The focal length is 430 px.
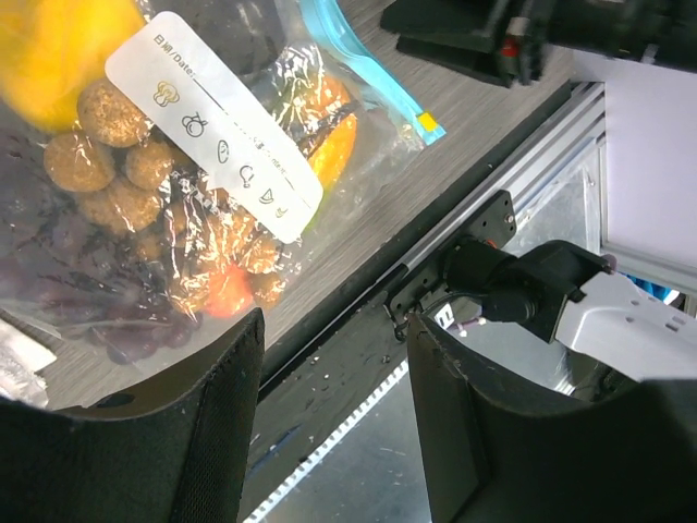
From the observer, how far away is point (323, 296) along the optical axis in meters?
0.393

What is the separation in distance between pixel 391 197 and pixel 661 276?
0.509 m

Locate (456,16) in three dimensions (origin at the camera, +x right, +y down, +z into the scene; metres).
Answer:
(0.062, -0.142, 0.244)

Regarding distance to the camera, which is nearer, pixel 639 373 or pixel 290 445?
pixel 639 373

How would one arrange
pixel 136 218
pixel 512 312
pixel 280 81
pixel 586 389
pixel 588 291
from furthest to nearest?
pixel 586 389, pixel 512 312, pixel 588 291, pixel 280 81, pixel 136 218

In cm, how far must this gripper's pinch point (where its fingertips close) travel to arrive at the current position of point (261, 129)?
10.7

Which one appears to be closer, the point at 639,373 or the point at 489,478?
the point at 489,478

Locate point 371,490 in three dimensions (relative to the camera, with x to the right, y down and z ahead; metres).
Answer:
(0.029, 0.294, 0.550)

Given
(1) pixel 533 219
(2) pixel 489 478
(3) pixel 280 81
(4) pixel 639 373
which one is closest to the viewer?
(2) pixel 489 478

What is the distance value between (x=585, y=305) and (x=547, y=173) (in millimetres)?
256

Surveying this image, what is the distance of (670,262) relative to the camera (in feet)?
2.107

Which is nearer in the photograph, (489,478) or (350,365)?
(489,478)

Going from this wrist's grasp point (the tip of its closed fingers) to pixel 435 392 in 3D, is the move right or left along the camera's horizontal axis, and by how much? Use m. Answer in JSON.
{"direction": "right", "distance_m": 0.024}

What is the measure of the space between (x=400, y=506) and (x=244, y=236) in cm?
54.0

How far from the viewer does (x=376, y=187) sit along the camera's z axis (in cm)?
37.0

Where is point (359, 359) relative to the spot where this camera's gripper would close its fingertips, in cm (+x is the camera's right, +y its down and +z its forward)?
(1.4, 8.2, 30.0)

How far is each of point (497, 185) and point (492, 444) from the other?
0.461 m

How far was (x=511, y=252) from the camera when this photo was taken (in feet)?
1.795

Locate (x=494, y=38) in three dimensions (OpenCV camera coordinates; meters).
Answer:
(0.081, -0.126, 0.237)

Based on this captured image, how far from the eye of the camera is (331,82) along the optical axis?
260 mm

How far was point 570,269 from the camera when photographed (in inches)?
14.66

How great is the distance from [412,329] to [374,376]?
0.349 meters

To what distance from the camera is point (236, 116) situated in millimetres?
196

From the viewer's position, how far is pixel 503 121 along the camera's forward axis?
0.457 meters

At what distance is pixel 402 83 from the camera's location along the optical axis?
361mm

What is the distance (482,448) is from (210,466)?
5.0cm

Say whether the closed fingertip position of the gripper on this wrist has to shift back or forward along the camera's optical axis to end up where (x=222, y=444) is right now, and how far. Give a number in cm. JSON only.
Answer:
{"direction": "back", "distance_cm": 6.1}
